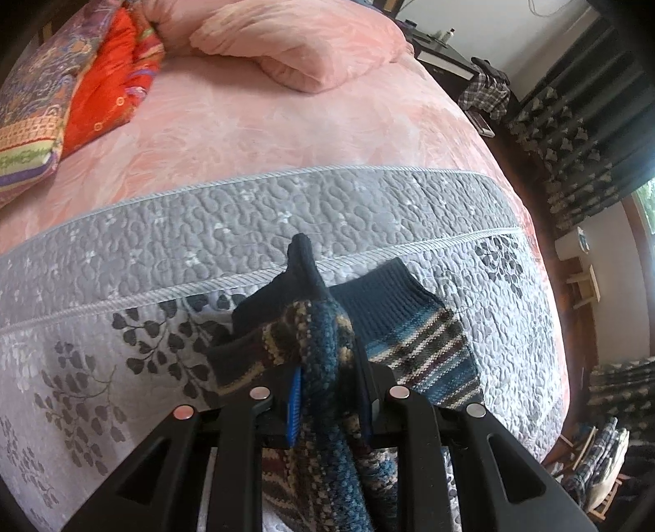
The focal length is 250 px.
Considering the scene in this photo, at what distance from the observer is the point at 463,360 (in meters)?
0.310

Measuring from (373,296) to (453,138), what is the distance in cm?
51.9

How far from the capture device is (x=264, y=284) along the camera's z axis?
0.309 meters

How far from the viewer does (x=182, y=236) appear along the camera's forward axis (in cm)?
29.9

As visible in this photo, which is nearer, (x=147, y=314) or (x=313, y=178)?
(x=147, y=314)

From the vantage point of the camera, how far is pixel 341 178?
387 mm

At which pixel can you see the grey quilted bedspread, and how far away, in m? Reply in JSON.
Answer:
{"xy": [122, 287], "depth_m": 0.252}

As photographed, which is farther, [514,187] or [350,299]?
[514,187]

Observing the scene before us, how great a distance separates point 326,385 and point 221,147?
0.400m

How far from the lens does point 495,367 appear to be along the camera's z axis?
36.1 cm

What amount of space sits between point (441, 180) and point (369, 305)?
322mm

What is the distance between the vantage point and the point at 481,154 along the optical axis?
59.2 cm

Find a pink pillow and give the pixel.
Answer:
(295, 44)

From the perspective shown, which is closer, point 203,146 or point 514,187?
point 203,146

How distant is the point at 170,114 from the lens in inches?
14.10

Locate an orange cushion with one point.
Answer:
[118,77]

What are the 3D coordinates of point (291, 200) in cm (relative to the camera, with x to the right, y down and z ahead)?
(-5.2, -9.4, 35.7)

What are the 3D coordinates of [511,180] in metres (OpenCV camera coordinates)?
(1.372, -0.662, 1.457)

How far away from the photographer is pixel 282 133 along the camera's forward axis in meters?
0.398

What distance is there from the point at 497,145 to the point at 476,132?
1.436m
